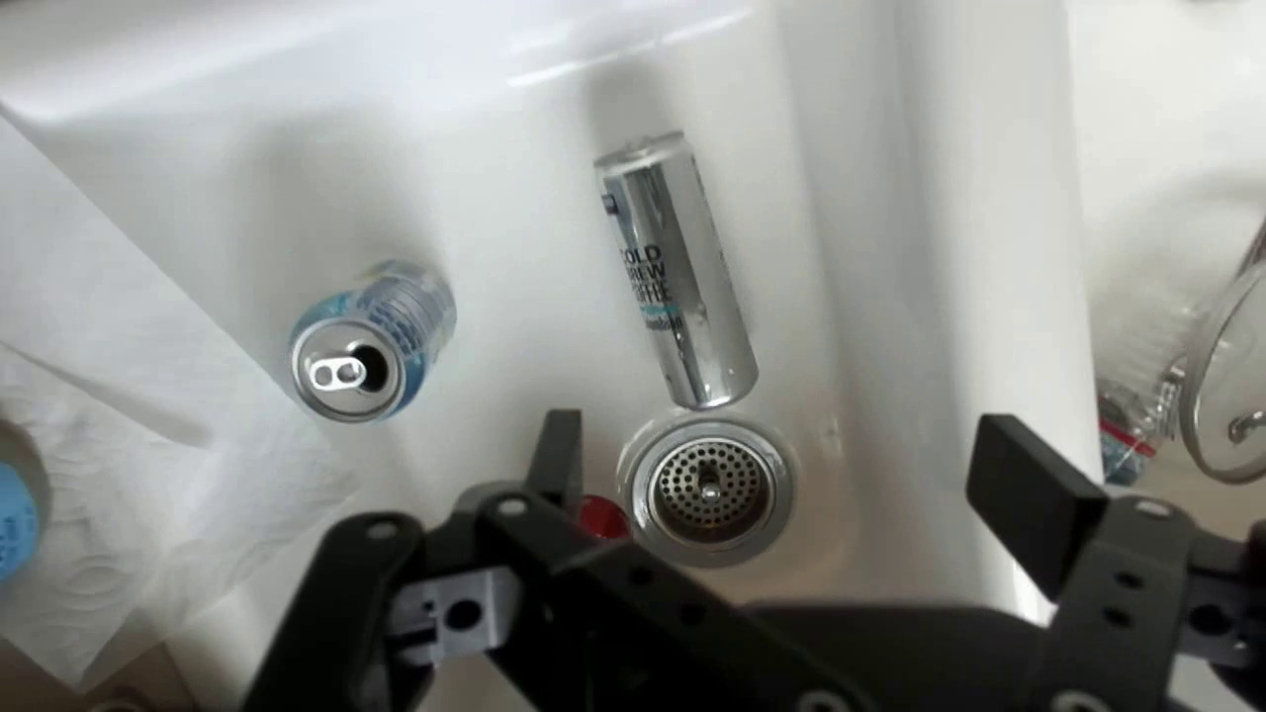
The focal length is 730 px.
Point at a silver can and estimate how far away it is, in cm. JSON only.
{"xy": [681, 277], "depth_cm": 40.6}
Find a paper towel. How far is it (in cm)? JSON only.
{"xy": [120, 396], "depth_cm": 27.3}
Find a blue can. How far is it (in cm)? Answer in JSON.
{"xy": [371, 340], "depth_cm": 34.4}
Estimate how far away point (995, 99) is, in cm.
25.0
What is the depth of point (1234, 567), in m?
0.110
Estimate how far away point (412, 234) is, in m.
0.428
